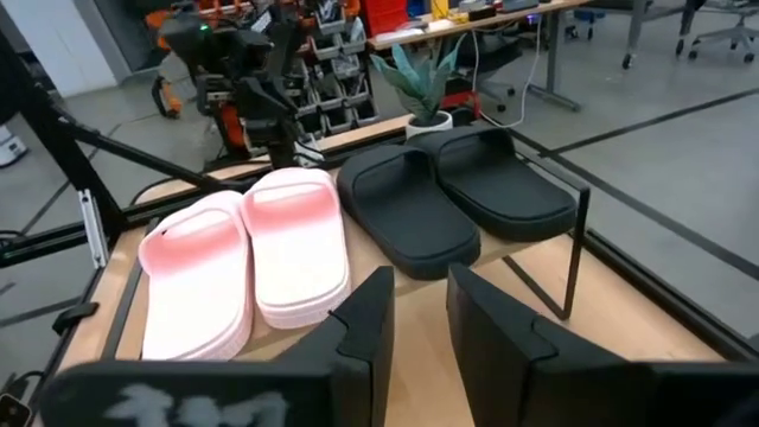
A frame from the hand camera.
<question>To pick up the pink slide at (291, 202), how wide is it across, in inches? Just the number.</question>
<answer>3.4</answer>
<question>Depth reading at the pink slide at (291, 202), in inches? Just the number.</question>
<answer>15.7</answer>
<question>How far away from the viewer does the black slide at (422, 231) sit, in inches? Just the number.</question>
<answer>13.5</answer>
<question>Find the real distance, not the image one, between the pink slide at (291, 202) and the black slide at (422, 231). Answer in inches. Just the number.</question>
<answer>5.7</answer>
